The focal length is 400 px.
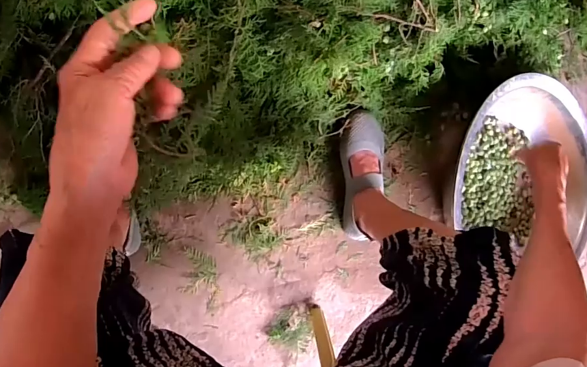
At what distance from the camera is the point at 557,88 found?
687mm

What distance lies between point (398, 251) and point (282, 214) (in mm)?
251

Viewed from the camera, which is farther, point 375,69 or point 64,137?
point 375,69

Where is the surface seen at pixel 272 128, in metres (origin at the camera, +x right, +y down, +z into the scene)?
(-0.033, -0.088, 0.644)

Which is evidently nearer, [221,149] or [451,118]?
[221,149]

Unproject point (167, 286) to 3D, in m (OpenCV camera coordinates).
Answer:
(-0.231, 0.197, 0.707)

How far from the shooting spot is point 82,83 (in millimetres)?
208

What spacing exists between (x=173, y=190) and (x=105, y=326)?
0.400 m

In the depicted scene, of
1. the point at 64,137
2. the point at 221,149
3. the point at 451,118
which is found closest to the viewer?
the point at 64,137

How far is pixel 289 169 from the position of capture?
28.78 inches

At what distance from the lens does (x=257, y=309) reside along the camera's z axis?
0.744 m

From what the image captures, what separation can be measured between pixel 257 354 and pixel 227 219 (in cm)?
28.8

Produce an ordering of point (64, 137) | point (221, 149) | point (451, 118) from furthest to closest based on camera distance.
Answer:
point (451, 118)
point (221, 149)
point (64, 137)

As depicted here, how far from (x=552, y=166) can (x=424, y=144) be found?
1.250 ft

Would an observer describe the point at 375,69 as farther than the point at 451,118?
No

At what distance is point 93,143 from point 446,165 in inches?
30.07

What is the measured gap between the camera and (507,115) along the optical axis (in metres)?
0.826

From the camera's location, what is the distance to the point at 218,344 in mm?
740

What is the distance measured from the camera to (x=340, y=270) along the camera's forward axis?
0.770m

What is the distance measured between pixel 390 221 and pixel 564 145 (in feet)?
1.668

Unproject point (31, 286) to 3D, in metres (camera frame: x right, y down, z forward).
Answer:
(-0.160, 0.068, 0.206)

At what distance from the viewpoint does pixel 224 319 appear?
0.739m

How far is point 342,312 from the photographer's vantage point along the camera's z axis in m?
0.789
